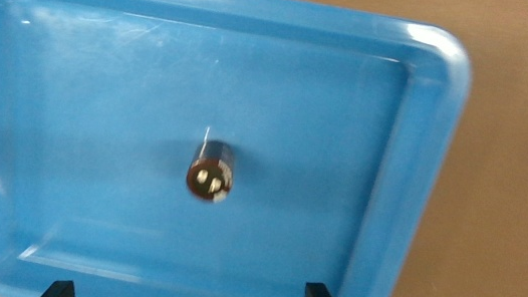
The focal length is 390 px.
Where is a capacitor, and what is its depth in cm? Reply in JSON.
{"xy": [209, 177], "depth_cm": 24.5}
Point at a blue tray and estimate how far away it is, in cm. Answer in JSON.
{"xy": [93, 76], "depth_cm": 28.1}
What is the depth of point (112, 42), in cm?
27.1
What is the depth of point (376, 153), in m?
0.283
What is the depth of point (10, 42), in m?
0.276
